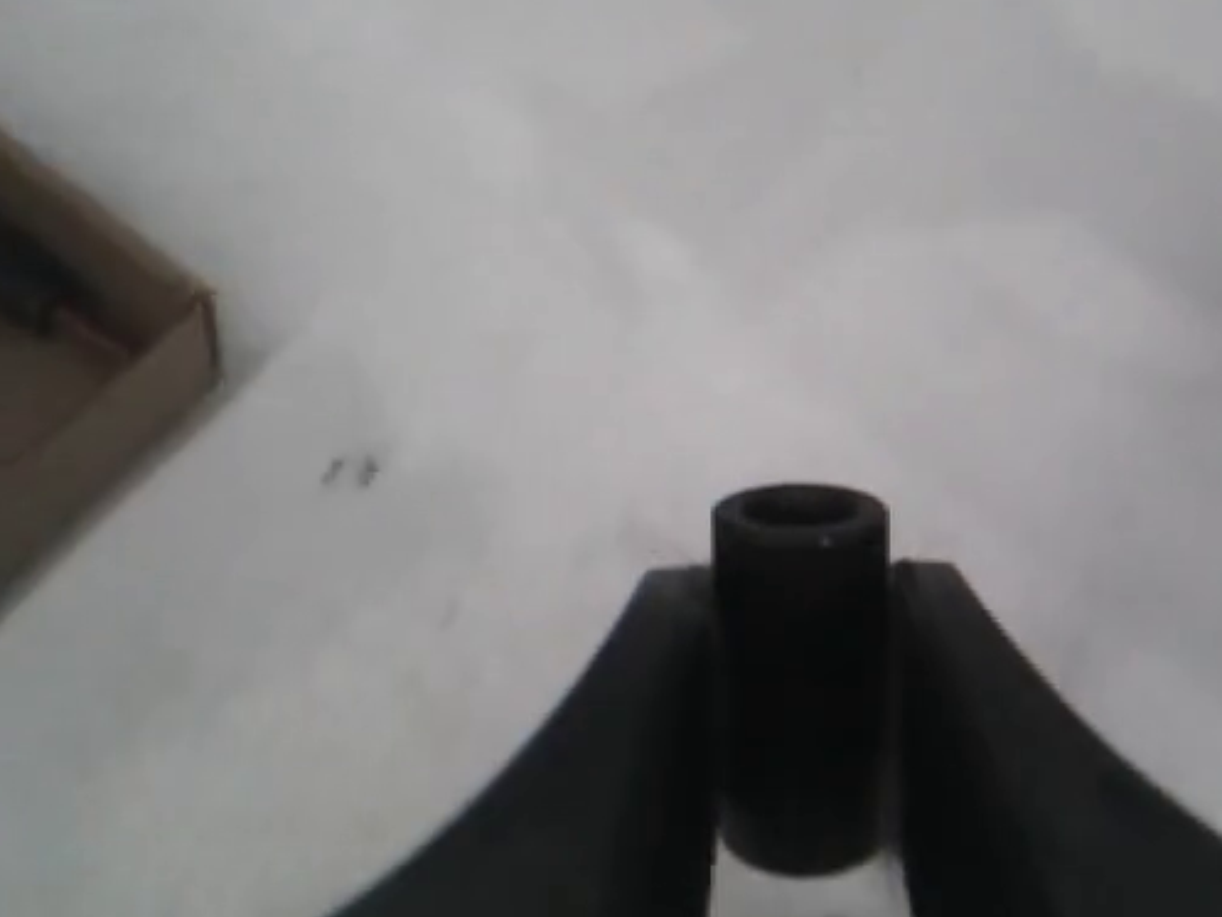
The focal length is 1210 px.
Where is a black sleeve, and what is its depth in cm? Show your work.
Location: (800, 694)
Endpoints: (798, 484), (811, 877)
Size in the image = √((811 − 798)² + (877 − 484)²) = 393 px
True size ≈ 3.6 cm
Depth = focal length × true size ÷ size in the image = 1210 × 3.6 ÷ 393 = 11.1 cm
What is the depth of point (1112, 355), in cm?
47.3
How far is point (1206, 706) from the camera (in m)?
0.408
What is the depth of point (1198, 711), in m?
0.406
